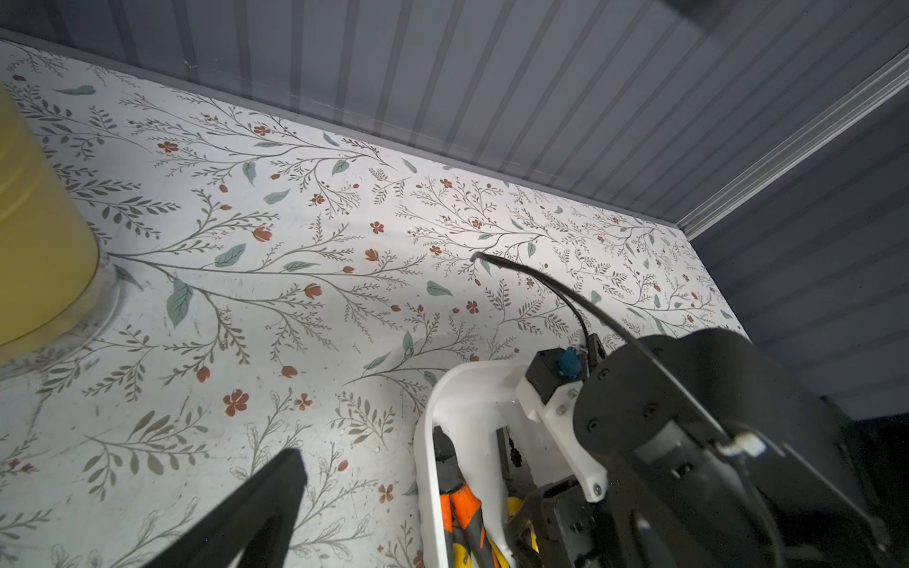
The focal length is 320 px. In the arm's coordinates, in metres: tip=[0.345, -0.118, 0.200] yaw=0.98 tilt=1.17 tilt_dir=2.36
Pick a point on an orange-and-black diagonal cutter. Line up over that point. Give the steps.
Orange-and-black diagonal cutter: pixel (459, 501)
Spot straight below the gripper: (347, 512)
Error right in the image ≈ 0.071 m
Error up in the image ≈ 0.005 m
Image right, in the arm's axes = (cos(yaw), sin(yaw)) = (cos(0.98), sin(0.98)) = (0.557, 0.830)
Image up, in the arm's axes = (-sin(yaw), cos(yaw)) = (-0.830, 0.557)
Move = error right × image right + error up × image up = 0.071 × (0.557, 0.830) + 0.005 × (-0.830, 0.557) = (0.035, 0.062) m
Goal = tip + move = (0.345, -0.118) + (0.035, 0.062) = (0.380, -0.056) m
Length of the move = √(0.035² + 0.062²) = 0.071 m
Lined up to begin with (within 0.02 m)? 0.071 ≥ 0.02, so no
